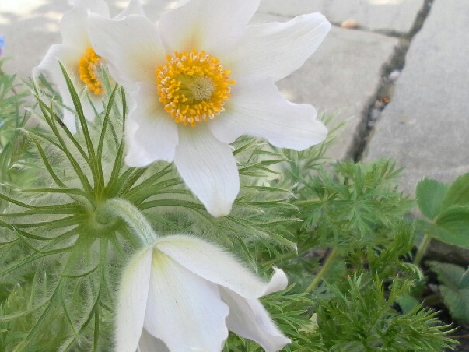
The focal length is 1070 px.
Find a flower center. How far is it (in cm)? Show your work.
Pixel: (193, 86)
Opposite edges: (155, 70), (226, 101)
Size in pixels = sqrt((226 - 155)^2 + (101 - 70)^2) = 77 px
Physical size ≈ 2.2 cm
Distance = focal length * physical size / size in pixels = 1070 * 2.2 / 77 = 30.6 cm
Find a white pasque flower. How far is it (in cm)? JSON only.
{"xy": [209, 81], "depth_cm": 30.7}
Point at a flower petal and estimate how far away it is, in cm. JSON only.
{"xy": [128, 314], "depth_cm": 28.7}
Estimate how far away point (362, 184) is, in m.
0.392
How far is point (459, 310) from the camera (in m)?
0.469
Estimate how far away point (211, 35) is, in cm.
30.7
